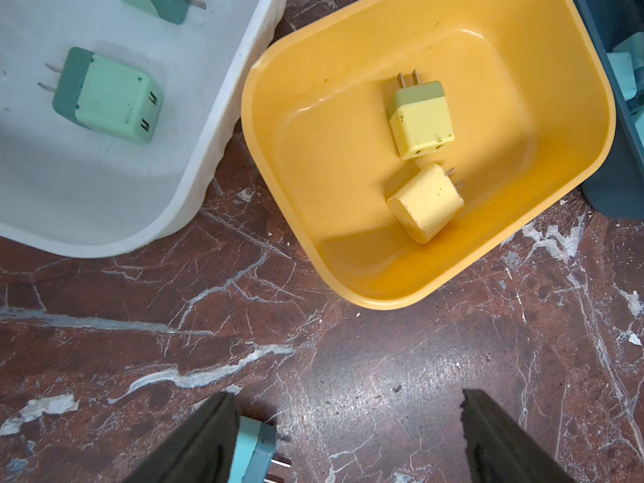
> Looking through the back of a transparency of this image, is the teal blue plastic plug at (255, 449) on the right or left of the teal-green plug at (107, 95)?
left
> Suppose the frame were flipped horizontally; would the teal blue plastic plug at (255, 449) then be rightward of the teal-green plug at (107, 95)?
no
